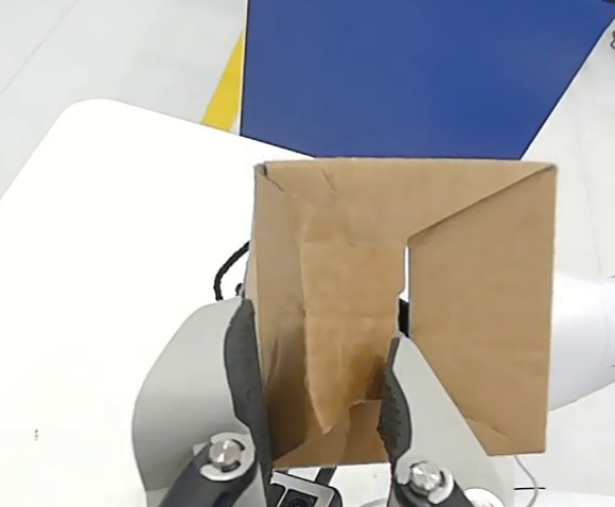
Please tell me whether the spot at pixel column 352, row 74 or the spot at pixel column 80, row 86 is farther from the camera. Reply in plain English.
I think the spot at pixel column 80, row 86.
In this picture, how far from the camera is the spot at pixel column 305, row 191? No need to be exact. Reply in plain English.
Roughly 13 centimetres from the viewpoint.
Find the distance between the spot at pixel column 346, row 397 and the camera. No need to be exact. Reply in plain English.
I'd estimate 13 centimetres.
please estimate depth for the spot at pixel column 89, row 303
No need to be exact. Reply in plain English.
Maybe 51 centimetres.
